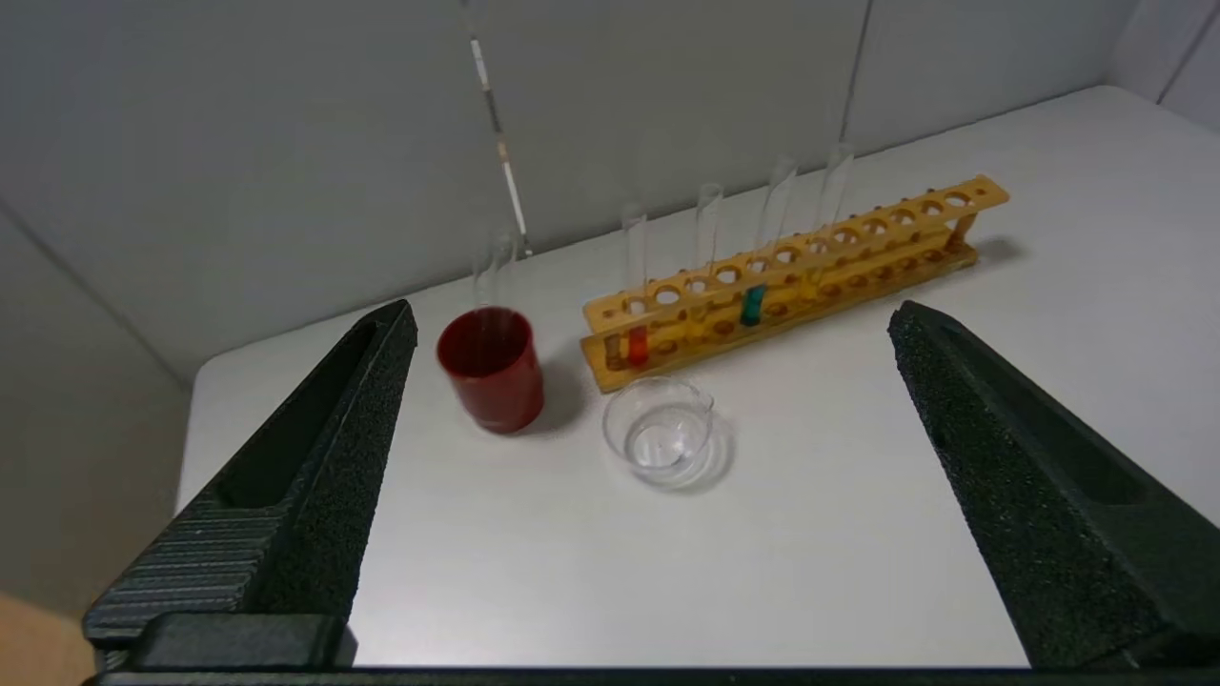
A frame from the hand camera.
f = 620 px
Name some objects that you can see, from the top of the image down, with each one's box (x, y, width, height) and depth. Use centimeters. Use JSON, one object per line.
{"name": "glass test tube", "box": [799, 142, 55, 158], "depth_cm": 74.5}
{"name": "glass test tube", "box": [740, 156, 57, 170], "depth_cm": 69.4}
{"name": "wooden test tube rack", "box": [581, 175, 428, 218], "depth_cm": 58.8}
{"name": "red cup", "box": [437, 307, 107, 127], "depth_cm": 55.1}
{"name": "clear glass bowl", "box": [602, 376, 112, 112], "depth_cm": 53.1}

